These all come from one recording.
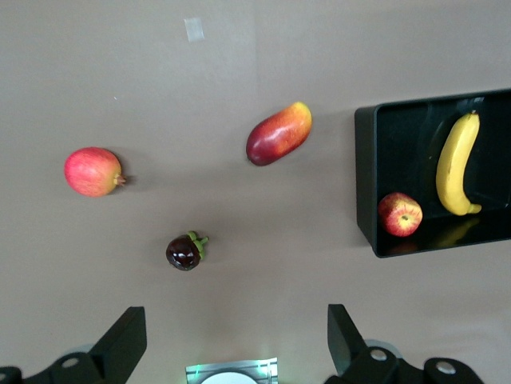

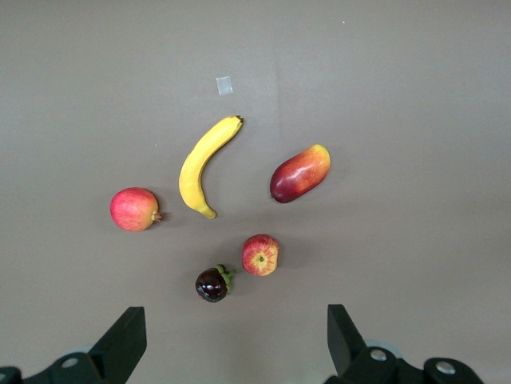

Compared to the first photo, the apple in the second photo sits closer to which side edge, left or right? left
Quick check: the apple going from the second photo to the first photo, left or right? right
